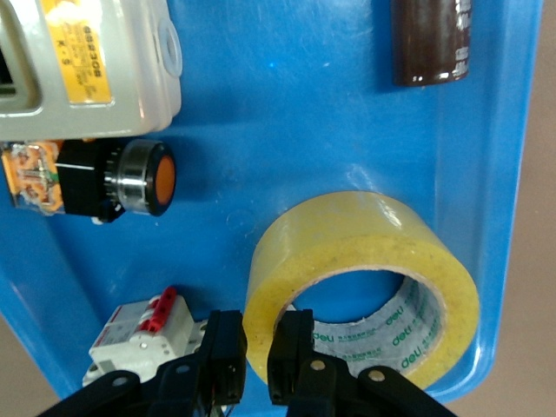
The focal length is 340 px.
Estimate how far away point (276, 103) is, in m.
0.161
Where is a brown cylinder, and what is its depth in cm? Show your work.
Position in the image: (432, 39)
Opposite edges: (393, 43), (469, 43)
Apparent size = 469 - 393 = 76 px
Actual size ≈ 2.8 cm
Depth = focal length * actual size / apparent size = 340 * 2.8 / 76 = 12.5 cm
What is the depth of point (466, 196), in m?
0.163
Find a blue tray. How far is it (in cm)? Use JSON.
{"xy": [287, 104], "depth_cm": 16.1}
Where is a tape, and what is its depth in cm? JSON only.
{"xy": [365, 233], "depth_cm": 12.9}
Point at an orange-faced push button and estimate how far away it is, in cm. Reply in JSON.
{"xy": [130, 177], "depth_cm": 14.4}
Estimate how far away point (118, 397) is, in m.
0.091
